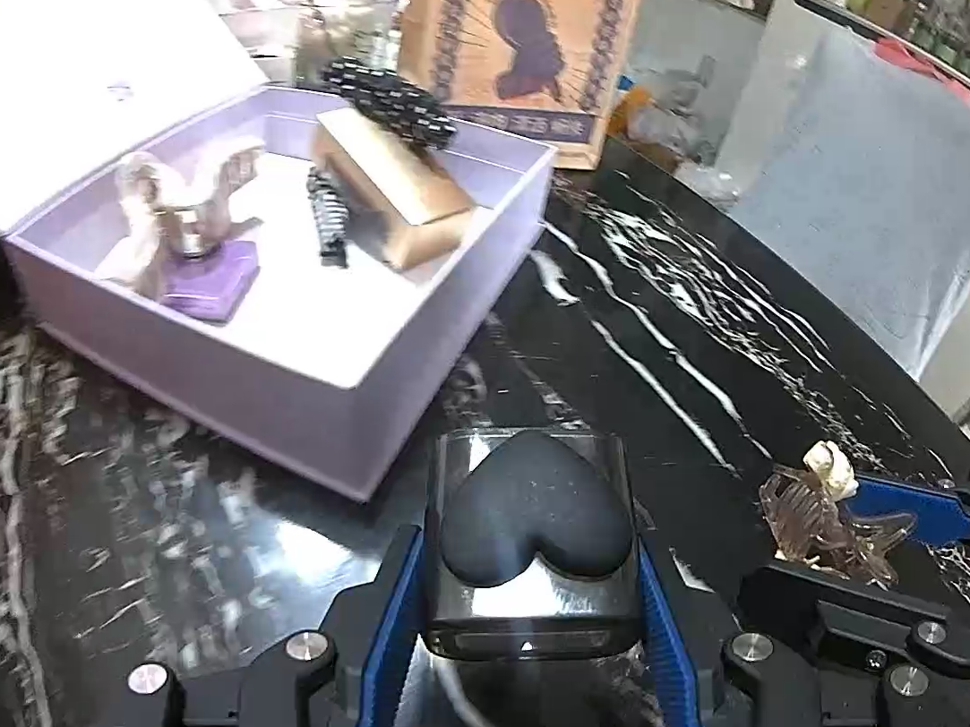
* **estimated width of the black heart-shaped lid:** 3.4 cm.
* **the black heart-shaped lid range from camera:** 10.1 cm.
